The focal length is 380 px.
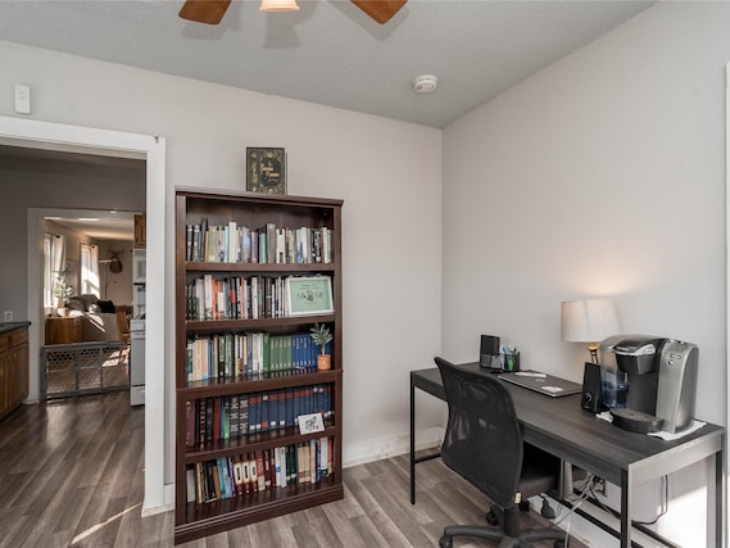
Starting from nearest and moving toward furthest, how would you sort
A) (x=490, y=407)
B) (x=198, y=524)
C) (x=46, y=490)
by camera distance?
(x=490, y=407), (x=198, y=524), (x=46, y=490)

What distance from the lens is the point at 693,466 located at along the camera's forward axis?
1.53 metres

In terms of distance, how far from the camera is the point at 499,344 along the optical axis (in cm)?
244

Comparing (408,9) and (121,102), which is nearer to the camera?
(408,9)

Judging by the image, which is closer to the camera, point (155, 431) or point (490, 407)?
point (490, 407)

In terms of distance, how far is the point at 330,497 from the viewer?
7.56ft

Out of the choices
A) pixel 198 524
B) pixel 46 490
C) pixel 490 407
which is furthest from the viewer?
pixel 46 490

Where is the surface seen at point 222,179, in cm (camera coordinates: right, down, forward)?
(-89, -59, 242)

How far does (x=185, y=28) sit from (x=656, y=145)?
224 centimetres

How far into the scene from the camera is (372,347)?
285 centimetres

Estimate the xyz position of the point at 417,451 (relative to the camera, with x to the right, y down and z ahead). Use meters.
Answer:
(0.41, 1.37, 2.97)

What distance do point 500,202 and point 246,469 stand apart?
2.29 m

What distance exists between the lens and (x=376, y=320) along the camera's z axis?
286 cm

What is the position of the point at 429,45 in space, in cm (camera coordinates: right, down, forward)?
(33, -117, 197)

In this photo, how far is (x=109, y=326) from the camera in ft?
19.5

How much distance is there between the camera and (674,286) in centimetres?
159

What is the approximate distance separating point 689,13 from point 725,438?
5.52 ft

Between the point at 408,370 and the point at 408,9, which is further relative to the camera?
the point at 408,370

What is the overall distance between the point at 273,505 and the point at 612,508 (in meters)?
1.74

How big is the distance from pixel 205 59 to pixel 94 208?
3.04 m

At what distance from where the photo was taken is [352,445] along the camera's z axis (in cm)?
278

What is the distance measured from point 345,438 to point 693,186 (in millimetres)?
2454

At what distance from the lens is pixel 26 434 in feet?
10.9
